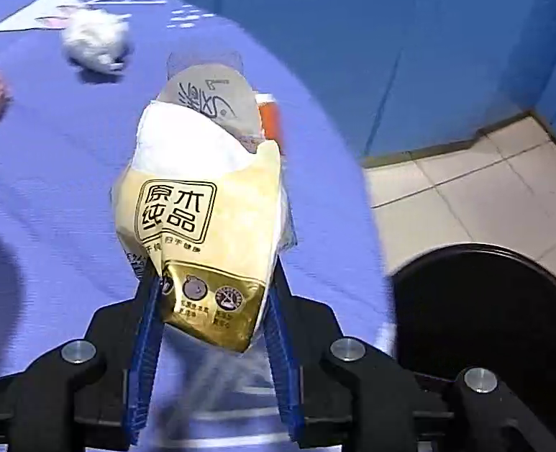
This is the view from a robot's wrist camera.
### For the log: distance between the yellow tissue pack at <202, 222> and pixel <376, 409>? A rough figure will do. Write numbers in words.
seven centimetres

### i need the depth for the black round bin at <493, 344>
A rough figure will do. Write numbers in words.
thirty-seven centimetres

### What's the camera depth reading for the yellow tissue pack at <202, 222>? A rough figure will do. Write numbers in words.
eleven centimetres

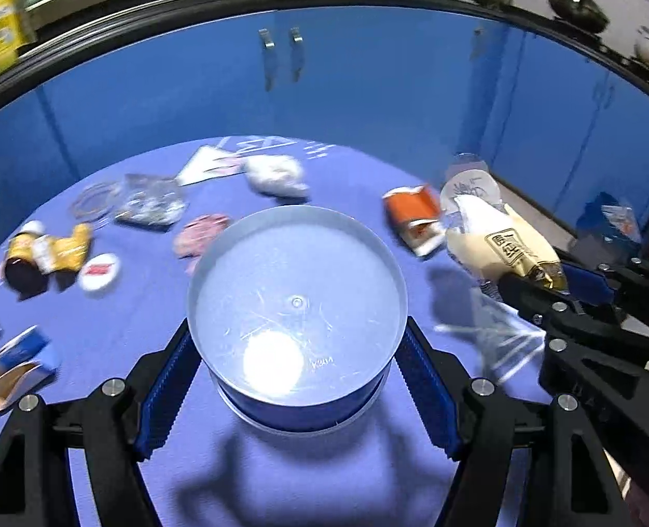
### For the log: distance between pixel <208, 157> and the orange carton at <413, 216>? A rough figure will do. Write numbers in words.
twenty-five centimetres

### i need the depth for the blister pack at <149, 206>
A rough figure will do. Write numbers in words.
twenty-eight centimetres

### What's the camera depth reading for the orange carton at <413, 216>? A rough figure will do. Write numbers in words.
twenty-four centimetres

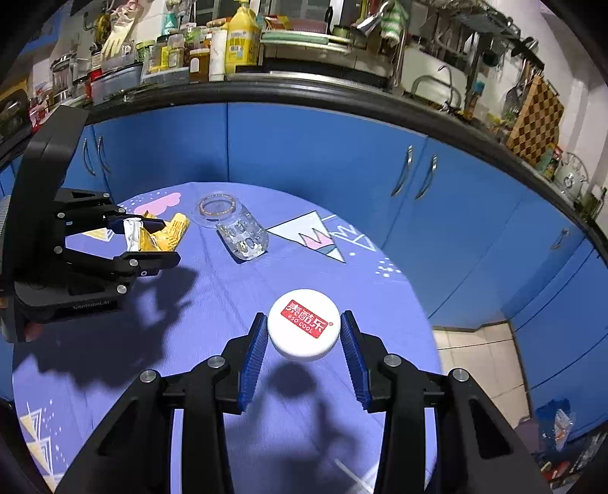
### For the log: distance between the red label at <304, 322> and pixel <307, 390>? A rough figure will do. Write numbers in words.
eleven centimetres

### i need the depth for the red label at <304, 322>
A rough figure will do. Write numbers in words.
twelve centimetres

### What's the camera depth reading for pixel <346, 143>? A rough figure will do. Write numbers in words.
thirty-eight centimetres

